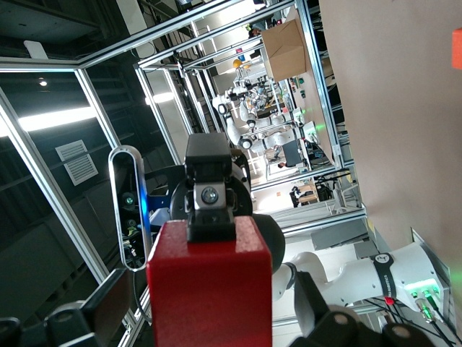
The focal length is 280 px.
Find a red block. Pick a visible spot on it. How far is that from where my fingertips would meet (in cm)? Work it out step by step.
Where the fingertips would meet: pixel (214, 276), depth ≈ 16.4 cm
Red block: pixel (211, 288), depth ≈ 10.8 cm
Ahead = object depth − fingertip depth = 10.8 − 16.4 = -5.6 cm
Right of the fingertips ≈ 0.2 cm
Down from the fingertips ≈ -1.6 cm
Distance = √(ahead² + right² + down²) = √((-5.6)² + 0.2² + (-1.6)²) = 5.8 cm
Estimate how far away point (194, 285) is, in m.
0.107
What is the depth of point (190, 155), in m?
0.145
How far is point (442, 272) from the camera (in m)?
0.727
